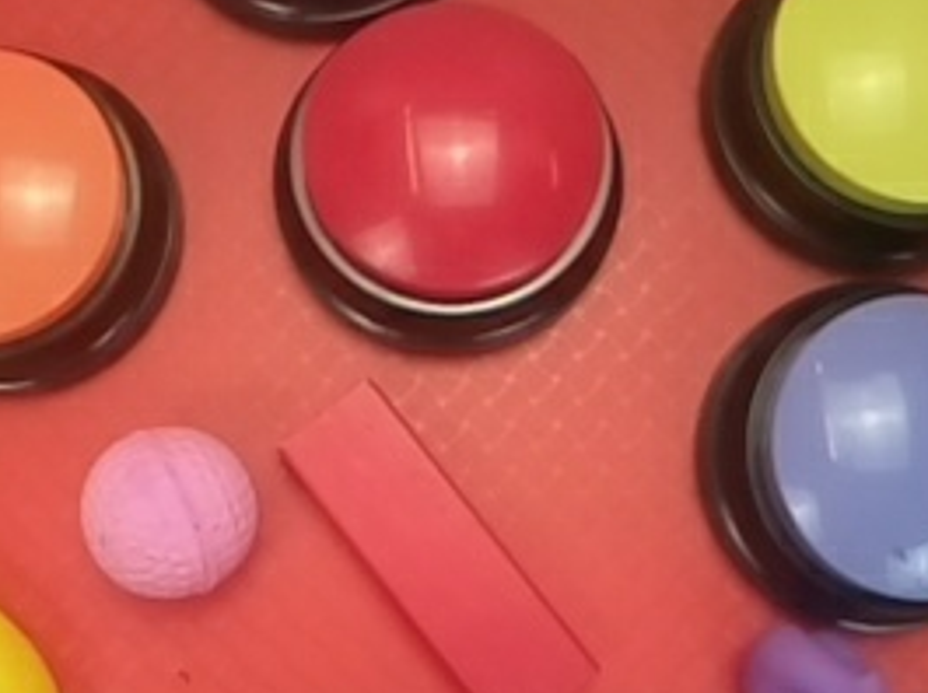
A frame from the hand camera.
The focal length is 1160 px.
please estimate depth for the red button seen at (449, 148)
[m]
0.26
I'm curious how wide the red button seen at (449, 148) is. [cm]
8
